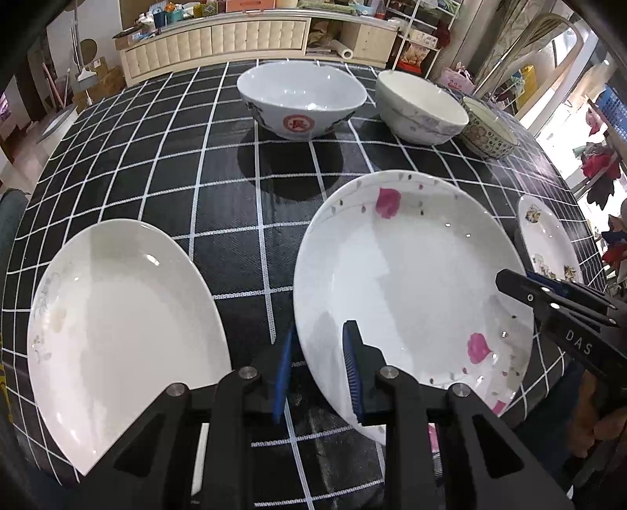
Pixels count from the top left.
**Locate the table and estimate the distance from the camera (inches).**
x=220, y=243, 6.0 inches

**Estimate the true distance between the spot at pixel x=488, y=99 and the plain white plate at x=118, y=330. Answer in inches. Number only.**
96.2

